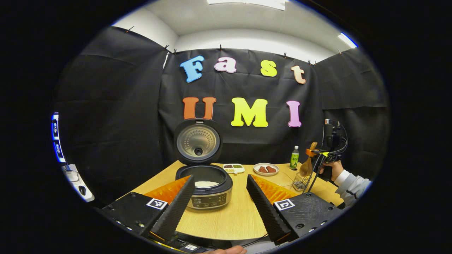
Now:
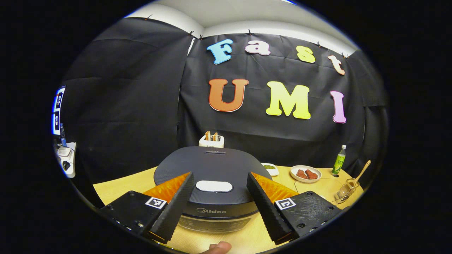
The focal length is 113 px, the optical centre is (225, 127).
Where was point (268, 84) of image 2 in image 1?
[232, 100]
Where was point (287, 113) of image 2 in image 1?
[248, 124]
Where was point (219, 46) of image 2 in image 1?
[191, 63]
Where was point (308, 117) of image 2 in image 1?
[266, 125]
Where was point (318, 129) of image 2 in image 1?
[275, 133]
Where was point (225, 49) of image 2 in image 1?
[197, 67]
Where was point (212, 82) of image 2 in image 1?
[186, 100]
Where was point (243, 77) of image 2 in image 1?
[212, 95]
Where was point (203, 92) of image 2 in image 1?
[178, 109]
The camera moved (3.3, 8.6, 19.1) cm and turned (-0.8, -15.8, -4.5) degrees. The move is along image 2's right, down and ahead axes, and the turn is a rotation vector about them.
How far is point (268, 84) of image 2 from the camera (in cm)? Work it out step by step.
In image 1: (232, 100)
Lens distortion: too large to triangulate
Depth by eye ≈ 70.3 cm
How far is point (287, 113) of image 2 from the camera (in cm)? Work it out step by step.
In image 1: (248, 124)
Lens distortion: too large to triangulate
Depth by eye ≈ 66.6 cm
